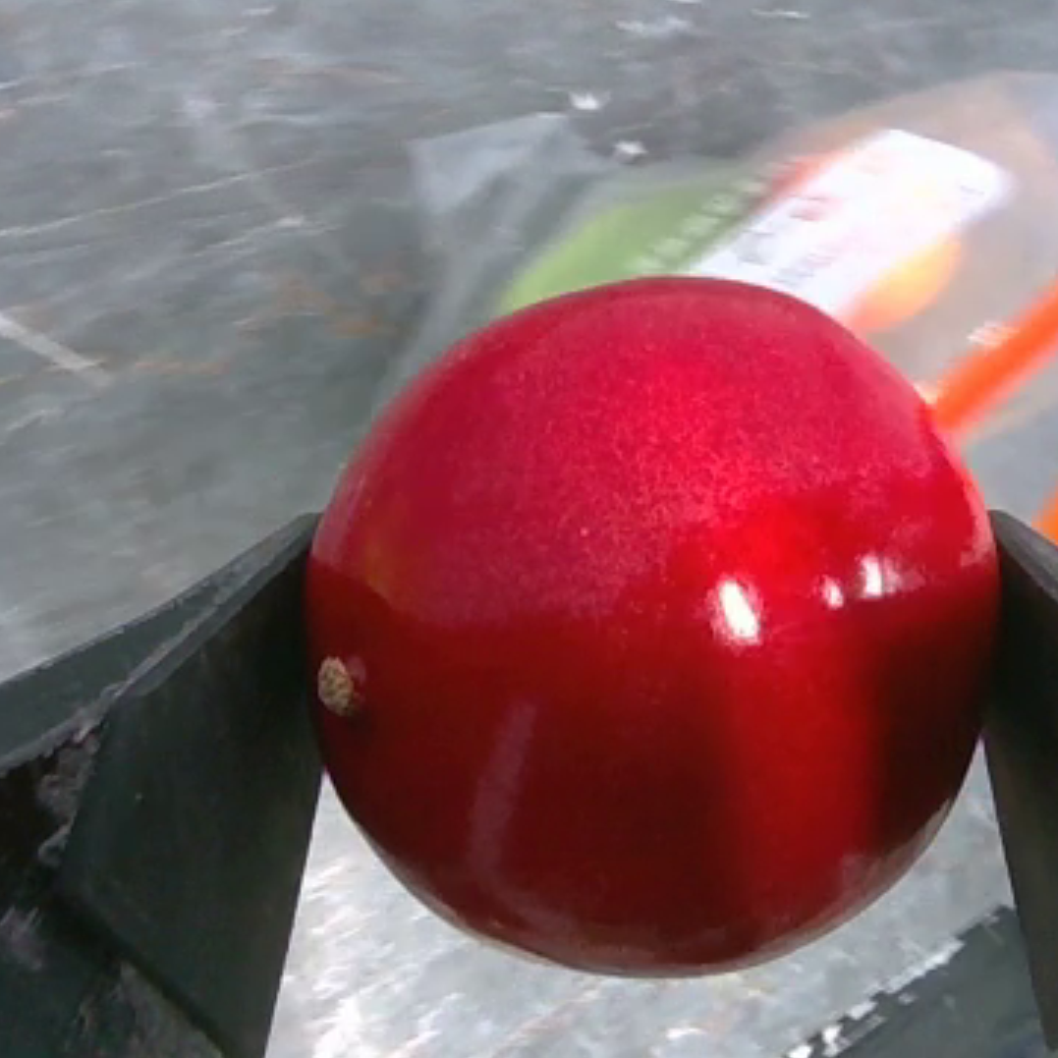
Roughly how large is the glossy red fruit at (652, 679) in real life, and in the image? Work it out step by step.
Real span ≈ 6.8 cm
Endpoints: (652, 281), (652, 974)
Span in the image = 974 - 281 = 693 px
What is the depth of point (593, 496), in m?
0.103
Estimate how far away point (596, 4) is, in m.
0.447
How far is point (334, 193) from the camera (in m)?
0.372
